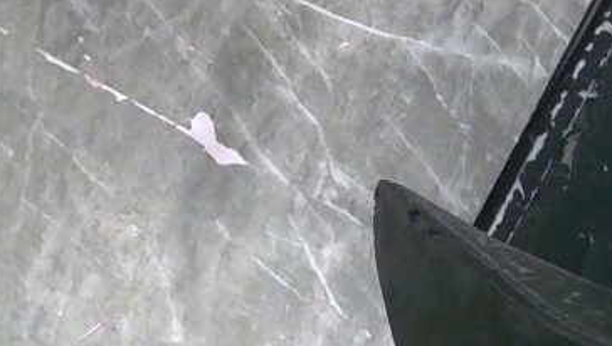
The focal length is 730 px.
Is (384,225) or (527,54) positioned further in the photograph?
(527,54)

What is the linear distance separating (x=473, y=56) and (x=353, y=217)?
0.302 feet

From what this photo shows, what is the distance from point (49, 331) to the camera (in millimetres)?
335

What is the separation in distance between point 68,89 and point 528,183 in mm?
217

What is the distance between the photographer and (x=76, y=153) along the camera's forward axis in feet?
1.099

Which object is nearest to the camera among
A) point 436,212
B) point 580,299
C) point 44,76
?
point 580,299

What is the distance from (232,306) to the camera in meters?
0.340

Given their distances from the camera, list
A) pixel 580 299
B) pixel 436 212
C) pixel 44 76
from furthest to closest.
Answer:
pixel 44 76 > pixel 436 212 > pixel 580 299

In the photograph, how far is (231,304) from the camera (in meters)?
0.340

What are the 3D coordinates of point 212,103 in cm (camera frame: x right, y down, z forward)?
(-4.5, -3.3, 33.9)

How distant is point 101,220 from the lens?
1.103 feet

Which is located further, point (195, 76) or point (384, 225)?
point (195, 76)

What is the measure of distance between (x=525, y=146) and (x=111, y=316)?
0.672ft

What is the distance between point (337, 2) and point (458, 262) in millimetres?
251

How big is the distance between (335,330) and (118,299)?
101 millimetres

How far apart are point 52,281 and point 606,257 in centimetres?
25.0

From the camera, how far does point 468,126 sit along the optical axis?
1.133 ft

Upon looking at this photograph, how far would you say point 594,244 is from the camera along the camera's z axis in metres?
0.347

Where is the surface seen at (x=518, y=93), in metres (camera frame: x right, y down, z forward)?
(0.095, -0.037, 0.346)

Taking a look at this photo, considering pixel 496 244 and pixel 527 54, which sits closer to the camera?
pixel 496 244

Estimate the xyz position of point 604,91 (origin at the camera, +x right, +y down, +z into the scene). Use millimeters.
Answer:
(132, -38, 348)

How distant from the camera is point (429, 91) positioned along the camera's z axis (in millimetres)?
344

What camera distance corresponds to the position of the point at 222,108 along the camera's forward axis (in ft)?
1.112
